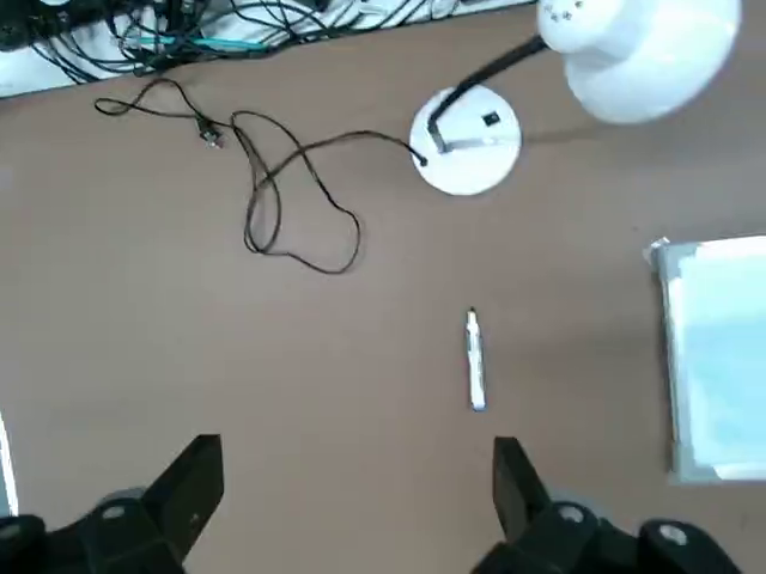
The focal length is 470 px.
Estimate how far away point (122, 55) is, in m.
0.66
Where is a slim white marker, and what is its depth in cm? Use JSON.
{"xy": [475, 360], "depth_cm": 60.9}
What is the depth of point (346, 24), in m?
0.62
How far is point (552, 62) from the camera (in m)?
0.59
